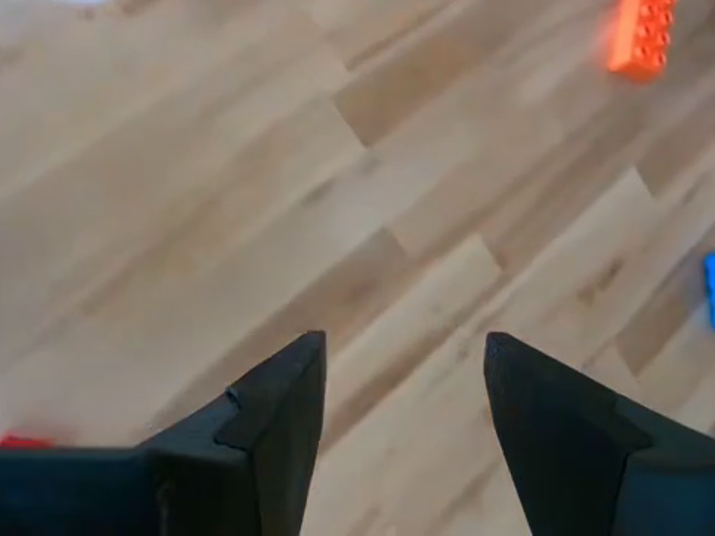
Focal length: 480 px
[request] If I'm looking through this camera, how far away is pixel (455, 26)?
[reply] approximately 12.8 inches
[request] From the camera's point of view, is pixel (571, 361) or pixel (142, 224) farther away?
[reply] pixel (571, 361)
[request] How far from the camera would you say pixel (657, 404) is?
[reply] approximately 14.8 inches
